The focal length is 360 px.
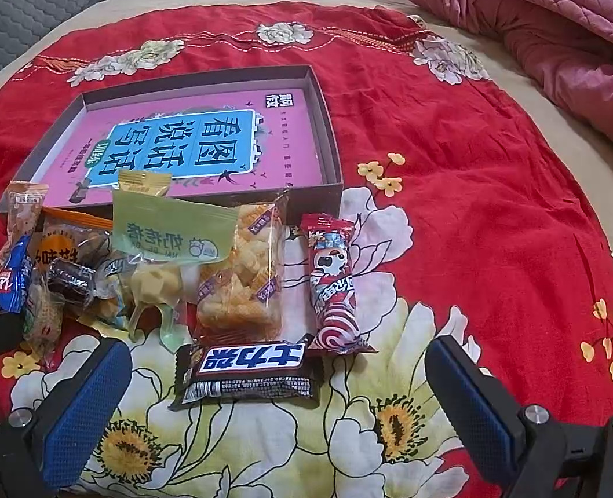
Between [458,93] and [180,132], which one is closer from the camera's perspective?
[180,132]

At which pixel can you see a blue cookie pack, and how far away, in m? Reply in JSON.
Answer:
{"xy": [10, 281], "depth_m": 0.170}

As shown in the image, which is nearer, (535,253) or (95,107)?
(535,253)

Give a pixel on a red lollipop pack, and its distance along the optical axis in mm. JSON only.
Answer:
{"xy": [334, 284], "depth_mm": 203}

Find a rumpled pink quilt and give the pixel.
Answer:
(591,46)

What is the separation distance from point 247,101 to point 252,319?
0.933 feet

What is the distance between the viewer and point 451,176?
0.32 m

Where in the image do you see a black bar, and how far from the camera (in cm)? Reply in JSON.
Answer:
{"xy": [250, 367], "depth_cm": 17.7}

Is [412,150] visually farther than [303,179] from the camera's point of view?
Yes

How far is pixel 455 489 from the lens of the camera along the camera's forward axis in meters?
0.15

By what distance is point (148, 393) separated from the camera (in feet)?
0.58

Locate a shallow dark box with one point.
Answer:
[326,136]

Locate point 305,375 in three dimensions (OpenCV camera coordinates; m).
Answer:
(0.000, 0.066, 0.177)

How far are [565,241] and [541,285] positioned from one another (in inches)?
2.46

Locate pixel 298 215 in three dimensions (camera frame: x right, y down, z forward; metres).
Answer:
(-0.006, -0.024, 0.257)

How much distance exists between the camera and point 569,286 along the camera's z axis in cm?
22.6

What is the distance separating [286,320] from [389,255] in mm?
83

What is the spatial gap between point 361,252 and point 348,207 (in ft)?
0.17

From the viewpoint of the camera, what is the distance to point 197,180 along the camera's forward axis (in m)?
0.29

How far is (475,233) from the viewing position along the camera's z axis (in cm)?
25.5

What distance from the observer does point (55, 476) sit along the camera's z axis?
0.05 meters

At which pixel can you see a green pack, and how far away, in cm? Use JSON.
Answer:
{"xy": [168, 231], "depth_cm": 20.0}

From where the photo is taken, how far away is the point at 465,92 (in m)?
0.43
